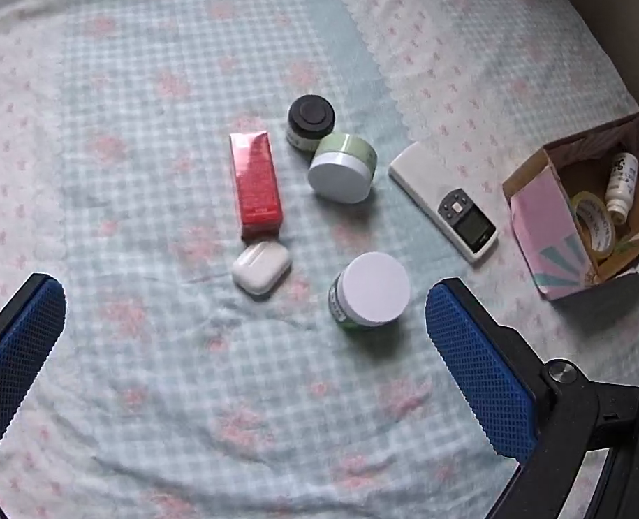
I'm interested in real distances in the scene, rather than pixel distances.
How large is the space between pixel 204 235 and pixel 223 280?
0.05 metres

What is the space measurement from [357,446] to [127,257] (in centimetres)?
31.0

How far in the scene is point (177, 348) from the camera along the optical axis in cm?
40.8

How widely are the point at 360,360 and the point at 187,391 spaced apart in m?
0.17

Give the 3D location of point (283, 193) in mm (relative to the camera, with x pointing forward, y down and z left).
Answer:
(484, -75, 41)

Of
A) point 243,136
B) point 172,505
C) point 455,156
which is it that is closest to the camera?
point 172,505

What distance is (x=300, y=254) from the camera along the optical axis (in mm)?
466

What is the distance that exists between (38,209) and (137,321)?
6.94 inches

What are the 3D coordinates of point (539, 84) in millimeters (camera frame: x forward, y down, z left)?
(629, -270, -392)

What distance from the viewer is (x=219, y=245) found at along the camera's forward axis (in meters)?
0.45

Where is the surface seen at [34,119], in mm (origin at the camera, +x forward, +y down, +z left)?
(437, -164, 360)

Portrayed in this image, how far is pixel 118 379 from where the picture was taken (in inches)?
15.08

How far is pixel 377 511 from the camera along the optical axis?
15.51 inches

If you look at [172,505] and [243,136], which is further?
[243,136]

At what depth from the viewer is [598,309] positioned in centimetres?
51.8

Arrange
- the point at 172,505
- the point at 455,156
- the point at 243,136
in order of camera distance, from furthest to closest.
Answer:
the point at 455,156 > the point at 243,136 > the point at 172,505

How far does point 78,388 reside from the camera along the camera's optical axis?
36.9 cm

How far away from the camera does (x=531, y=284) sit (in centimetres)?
51.4

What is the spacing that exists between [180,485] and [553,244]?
48.2 centimetres

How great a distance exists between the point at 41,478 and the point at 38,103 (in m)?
0.46

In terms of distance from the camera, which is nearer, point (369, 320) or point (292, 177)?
point (369, 320)

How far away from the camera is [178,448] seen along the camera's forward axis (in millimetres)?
377
